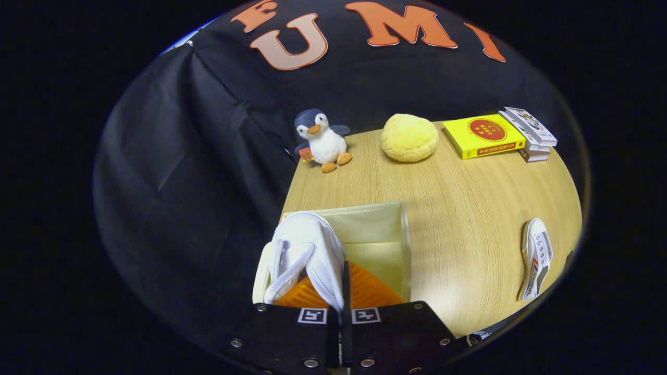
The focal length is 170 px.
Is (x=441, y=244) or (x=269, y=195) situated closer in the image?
(x=441, y=244)

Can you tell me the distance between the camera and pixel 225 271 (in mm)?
569

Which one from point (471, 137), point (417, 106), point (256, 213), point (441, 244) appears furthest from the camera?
point (256, 213)

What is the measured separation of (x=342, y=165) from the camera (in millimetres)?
551

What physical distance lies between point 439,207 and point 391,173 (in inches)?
6.92

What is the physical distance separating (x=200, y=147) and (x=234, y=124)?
213 mm

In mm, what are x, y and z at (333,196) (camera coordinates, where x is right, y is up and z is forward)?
(-17, -6, 493)

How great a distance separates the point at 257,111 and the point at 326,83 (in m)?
0.385

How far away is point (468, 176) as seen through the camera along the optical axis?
1.183 feet

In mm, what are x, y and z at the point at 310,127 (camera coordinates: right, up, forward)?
(-81, 213, 440)

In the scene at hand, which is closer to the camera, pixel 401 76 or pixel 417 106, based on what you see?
pixel 401 76

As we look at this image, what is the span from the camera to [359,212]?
9.26 inches

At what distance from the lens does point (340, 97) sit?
594mm

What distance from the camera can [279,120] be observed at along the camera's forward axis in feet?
2.467

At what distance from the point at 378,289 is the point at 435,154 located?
47.9 cm

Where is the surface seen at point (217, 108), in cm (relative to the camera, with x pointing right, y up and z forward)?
(-59.0, 47.7, 55.9)

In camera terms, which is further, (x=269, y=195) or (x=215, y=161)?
(x=269, y=195)

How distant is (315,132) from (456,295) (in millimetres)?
573

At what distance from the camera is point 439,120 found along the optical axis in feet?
1.836

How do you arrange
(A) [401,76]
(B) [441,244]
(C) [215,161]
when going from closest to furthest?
(B) [441,244], (A) [401,76], (C) [215,161]

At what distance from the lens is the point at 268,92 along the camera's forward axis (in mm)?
603

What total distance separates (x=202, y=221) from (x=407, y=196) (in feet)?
2.539

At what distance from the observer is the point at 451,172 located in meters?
0.389
